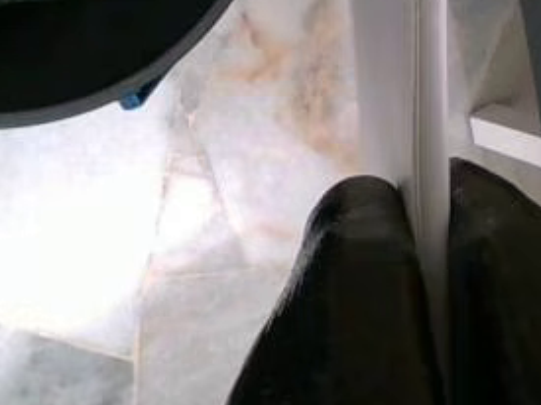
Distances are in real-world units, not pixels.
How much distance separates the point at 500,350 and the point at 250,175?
776 millimetres

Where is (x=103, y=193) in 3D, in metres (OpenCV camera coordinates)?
(-0.161, -0.009, 0.771)

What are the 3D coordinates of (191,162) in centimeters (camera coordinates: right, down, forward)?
(-8.0, -4.0, 80.0)

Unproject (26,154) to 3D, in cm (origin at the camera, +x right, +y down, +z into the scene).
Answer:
(-22.0, -4.3, 72.0)

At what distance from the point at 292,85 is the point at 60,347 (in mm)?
353

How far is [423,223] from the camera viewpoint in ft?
0.26

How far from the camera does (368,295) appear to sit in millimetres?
66

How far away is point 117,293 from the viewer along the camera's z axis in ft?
2.71

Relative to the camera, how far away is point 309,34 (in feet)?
2.58

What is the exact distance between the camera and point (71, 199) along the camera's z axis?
75.9 centimetres

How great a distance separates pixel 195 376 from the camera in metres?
0.91

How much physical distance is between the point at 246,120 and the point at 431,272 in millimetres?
739

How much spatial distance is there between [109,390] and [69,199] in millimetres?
232

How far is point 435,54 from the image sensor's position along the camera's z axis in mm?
80

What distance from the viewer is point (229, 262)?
871 mm

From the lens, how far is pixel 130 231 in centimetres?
80.2

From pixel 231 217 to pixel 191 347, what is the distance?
15.7 cm

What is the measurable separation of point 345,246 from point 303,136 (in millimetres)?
772
